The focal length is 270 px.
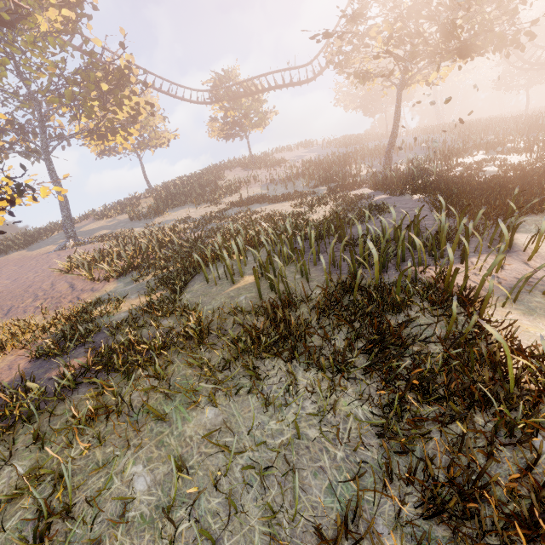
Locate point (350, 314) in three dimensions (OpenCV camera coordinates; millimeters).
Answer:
(1377, 745, 4816)

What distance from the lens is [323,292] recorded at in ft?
17.4

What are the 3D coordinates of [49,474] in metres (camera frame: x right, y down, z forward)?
(-2.39, 2.17, 2.93)

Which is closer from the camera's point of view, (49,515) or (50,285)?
(49,515)

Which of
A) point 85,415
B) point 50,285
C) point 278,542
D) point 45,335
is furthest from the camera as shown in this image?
point 50,285

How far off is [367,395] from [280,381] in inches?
43.9

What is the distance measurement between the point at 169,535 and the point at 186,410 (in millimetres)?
1274

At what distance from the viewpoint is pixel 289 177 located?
26.8 metres

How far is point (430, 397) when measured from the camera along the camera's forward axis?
319 cm

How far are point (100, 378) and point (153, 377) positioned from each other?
1.12 metres

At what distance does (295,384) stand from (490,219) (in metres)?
7.98

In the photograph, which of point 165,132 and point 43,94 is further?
point 165,132

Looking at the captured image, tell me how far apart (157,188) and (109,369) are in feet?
117

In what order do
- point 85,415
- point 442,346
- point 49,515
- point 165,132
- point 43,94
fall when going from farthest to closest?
point 165,132, point 43,94, point 442,346, point 85,415, point 49,515

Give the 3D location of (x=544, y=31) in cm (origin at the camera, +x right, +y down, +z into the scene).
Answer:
(3426, -3040, 3431)

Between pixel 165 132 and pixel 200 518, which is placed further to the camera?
pixel 165 132

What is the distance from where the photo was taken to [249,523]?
252 cm

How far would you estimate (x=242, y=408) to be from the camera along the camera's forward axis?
339 centimetres

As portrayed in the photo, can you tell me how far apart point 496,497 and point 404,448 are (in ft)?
2.90

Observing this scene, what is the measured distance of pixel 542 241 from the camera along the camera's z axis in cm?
609

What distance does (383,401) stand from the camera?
133 inches

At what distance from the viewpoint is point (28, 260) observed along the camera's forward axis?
62.4 feet

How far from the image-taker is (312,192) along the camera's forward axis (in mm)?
20812
